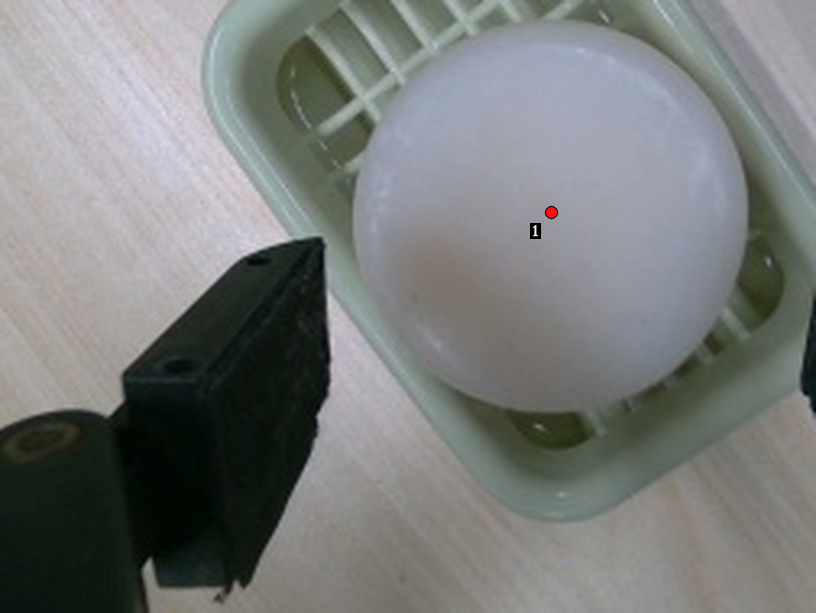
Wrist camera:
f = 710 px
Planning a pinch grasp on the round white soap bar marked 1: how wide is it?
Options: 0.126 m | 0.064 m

0.064 m

